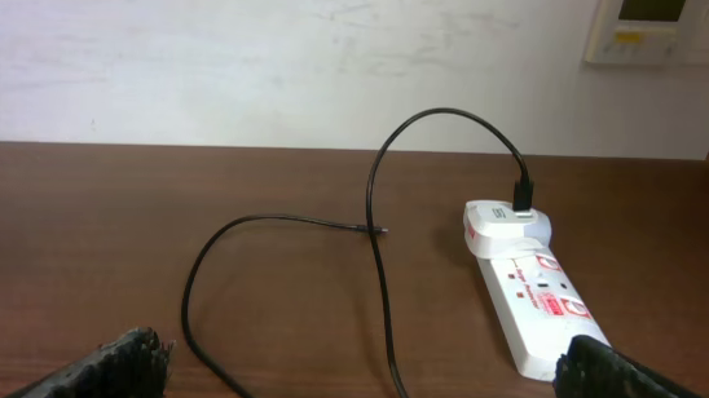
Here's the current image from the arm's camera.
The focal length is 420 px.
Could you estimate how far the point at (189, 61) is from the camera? 56.8 centimeters.
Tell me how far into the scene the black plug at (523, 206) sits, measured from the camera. Depth: 36.4 centimeters.
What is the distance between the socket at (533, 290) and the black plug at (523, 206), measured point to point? Estimated: 7.5 centimeters.
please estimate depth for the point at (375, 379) 28.6 centimeters from the camera.
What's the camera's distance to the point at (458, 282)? I'd say 37.5 centimeters.
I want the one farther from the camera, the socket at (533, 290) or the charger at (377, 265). The charger, by depth.
